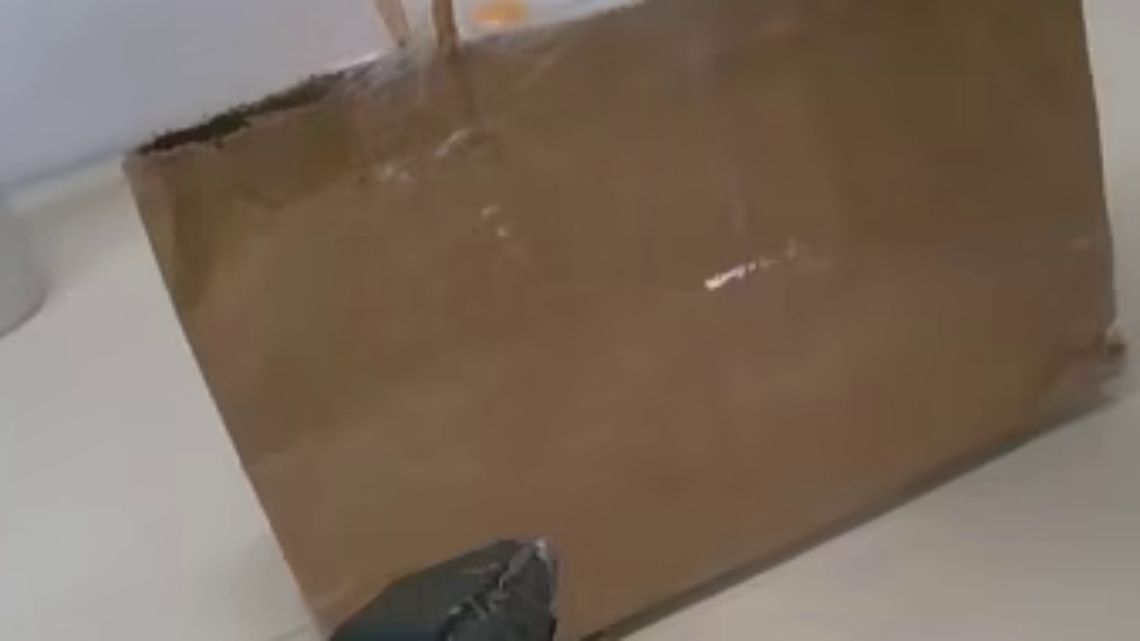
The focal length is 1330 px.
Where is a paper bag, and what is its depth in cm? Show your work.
Position in the image: (652, 335)
Edges: (227, 425), (1099, 175)
Size in pixels = √((1099 - 227)² + (425 - 175)²) = 907 px
Physical size ≈ 19.9 cm
Distance = focal length × physical size / size in pixels = 1330 × 19.9 / 907 = 29.2 cm
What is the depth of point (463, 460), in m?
0.276
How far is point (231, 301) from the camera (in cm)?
25.9
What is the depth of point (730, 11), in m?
0.276
